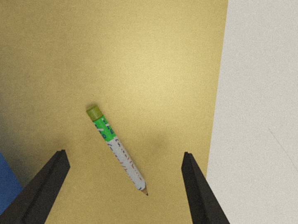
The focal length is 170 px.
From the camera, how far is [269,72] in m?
0.134

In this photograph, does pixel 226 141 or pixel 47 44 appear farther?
pixel 226 141

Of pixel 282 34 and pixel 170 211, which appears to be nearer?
pixel 282 34

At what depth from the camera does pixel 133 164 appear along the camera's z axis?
0.129 m

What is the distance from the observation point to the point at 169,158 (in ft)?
0.462

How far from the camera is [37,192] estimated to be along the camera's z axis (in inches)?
3.08

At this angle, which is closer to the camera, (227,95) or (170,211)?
(227,95)

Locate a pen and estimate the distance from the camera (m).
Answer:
[117,147], 0.120 m

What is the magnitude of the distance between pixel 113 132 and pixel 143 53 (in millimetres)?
59

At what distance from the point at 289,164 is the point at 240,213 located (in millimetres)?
72

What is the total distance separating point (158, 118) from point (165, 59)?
0.143 ft

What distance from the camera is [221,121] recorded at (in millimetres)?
140

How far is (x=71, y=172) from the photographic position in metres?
0.129

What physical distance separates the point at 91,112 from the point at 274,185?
0.196m

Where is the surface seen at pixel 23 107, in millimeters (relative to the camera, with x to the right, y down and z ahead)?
(-83, -3, 110)

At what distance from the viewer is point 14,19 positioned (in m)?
0.095

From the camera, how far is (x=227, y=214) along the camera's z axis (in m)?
0.175

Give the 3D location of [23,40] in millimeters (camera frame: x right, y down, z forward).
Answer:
(-74, -42, 99)
